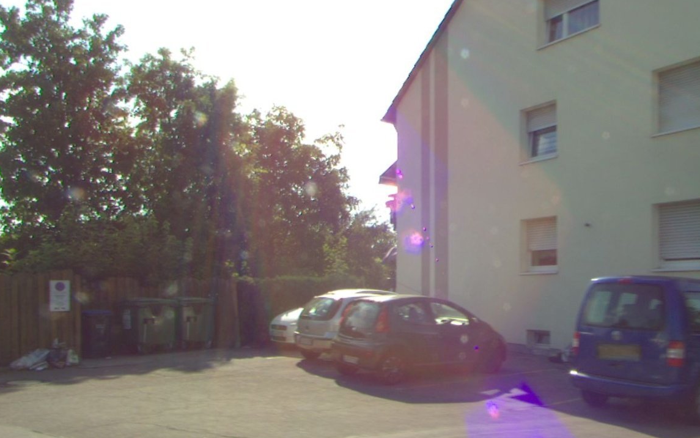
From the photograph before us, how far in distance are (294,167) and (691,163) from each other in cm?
2043

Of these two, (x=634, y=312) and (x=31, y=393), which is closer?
(x=634, y=312)

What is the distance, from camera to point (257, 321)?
16.3 metres

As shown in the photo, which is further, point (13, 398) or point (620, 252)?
point (620, 252)

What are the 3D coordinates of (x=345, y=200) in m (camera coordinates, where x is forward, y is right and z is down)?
(33.09, -0.17, -0.91)

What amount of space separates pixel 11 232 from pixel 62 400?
60.6 feet

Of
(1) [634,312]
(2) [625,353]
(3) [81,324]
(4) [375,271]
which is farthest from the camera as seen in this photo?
(4) [375,271]

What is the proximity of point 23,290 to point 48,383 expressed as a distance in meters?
3.03

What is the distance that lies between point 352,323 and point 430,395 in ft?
7.24

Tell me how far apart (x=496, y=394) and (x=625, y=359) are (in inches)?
107

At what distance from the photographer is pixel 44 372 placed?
39.3 ft

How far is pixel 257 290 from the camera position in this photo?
53.5ft

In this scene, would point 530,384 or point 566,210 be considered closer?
point 530,384

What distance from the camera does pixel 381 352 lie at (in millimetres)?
9896

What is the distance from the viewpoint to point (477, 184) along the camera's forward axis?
637 inches

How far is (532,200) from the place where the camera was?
14489 millimetres

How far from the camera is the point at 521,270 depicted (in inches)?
578

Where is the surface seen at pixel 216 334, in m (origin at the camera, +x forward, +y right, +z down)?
(16.61, -3.53, 2.99)

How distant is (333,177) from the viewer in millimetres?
28796

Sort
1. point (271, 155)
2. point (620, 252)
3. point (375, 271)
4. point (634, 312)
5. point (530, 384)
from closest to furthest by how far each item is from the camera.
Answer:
1. point (634, 312)
2. point (530, 384)
3. point (620, 252)
4. point (375, 271)
5. point (271, 155)

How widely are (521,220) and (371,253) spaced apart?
1674cm

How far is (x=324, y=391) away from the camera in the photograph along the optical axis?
31.6 feet

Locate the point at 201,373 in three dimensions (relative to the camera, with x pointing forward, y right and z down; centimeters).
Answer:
(1171, -278, 282)
